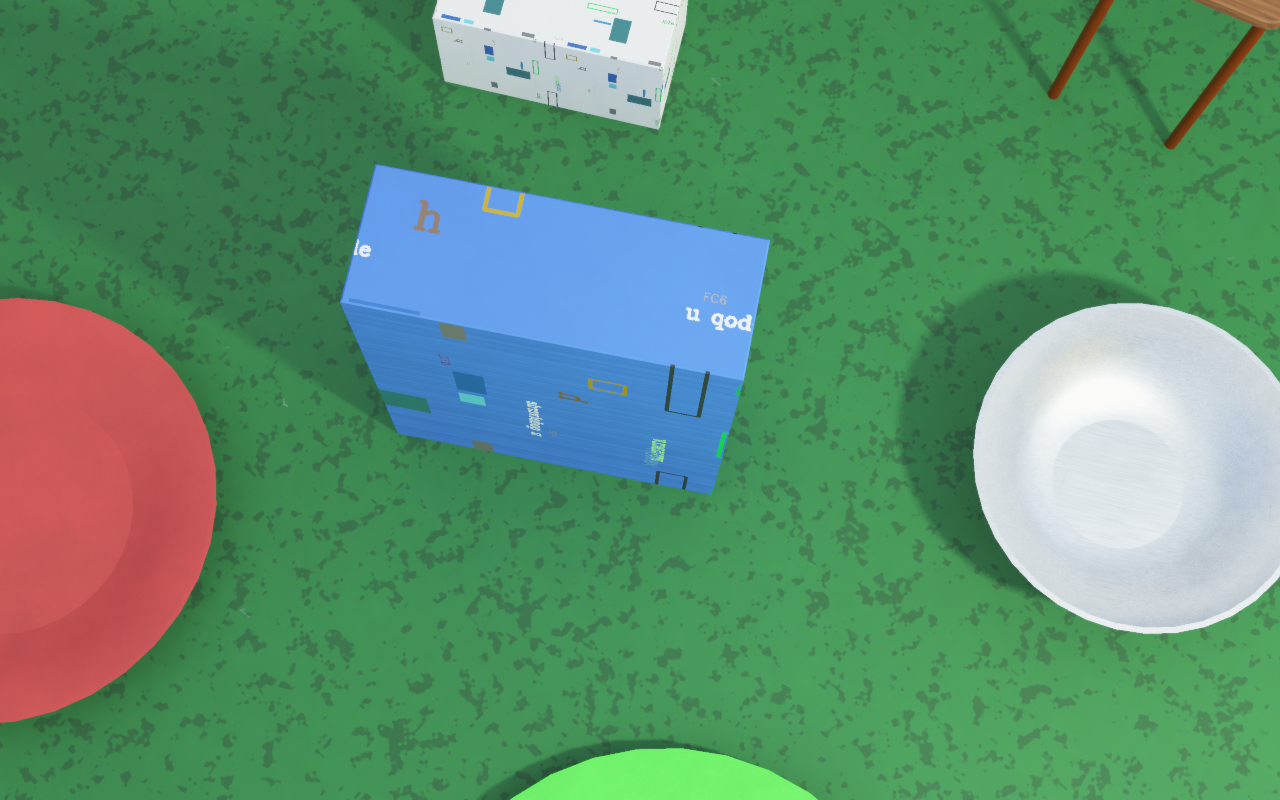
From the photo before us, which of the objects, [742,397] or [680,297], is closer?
[680,297]

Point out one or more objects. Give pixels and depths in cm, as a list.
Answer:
- bowl [1135, 467]: 95.0 cm

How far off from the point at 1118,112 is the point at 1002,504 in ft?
0.819

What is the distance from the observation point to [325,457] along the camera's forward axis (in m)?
0.946

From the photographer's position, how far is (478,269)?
29.20 inches

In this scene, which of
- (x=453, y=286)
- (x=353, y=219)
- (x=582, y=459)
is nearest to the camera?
(x=453, y=286)

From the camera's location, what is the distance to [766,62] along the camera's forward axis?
101.3 centimetres

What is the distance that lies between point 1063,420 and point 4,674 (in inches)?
22.44

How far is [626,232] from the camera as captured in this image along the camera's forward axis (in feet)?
2.453

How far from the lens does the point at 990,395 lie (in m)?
0.912

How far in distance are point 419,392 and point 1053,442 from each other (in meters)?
0.345

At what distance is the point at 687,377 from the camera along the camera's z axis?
74.3cm

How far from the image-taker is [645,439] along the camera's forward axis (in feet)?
2.812

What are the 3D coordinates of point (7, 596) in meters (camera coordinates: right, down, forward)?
(-0.329, 0.102, 0.918)

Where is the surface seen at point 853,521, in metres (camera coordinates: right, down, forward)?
(0.114, 0.065, 0.942)

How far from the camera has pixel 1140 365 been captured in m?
0.951

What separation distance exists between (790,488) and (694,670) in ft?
0.362

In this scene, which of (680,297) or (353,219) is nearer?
(680,297)
